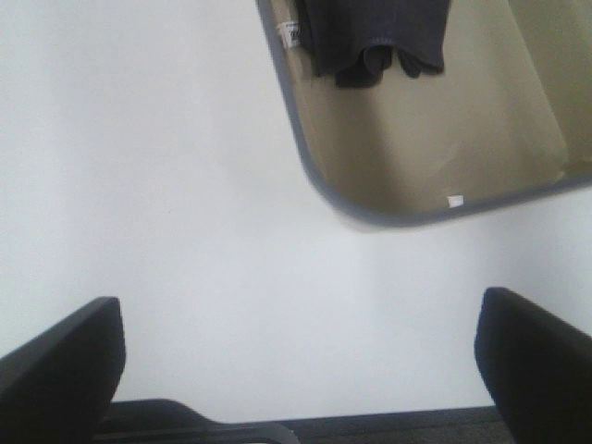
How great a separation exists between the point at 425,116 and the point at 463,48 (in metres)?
0.075

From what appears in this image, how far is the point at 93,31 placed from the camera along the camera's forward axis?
45.9cm

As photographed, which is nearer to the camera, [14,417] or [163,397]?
[14,417]

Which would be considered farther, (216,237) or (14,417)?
(216,237)

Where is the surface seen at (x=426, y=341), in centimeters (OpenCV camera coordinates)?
(11.4, 11.8, 40.5)

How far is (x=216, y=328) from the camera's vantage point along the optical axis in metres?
0.415

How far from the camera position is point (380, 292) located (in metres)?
0.412

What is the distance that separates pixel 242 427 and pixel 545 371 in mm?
362

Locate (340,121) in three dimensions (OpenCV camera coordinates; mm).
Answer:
(42, -80, 436)

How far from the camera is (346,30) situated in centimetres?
40.9

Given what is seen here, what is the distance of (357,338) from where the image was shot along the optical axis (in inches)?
16.06

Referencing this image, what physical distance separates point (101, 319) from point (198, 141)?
348 mm

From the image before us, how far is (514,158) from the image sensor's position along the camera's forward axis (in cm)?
42.6

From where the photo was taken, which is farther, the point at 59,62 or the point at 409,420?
the point at 59,62

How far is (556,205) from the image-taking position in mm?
416

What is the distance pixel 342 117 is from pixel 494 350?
1.131 feet

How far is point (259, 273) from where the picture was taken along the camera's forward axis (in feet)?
1.378

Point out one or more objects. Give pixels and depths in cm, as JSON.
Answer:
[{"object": "dark grey towel", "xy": [375, 38], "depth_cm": 38.7}]
